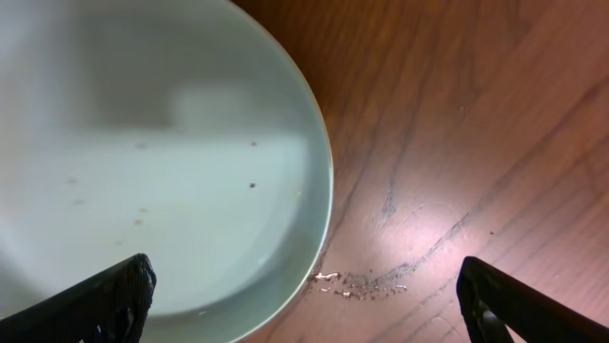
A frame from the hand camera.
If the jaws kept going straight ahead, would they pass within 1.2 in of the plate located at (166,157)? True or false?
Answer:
false
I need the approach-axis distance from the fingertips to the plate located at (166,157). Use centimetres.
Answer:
7.0
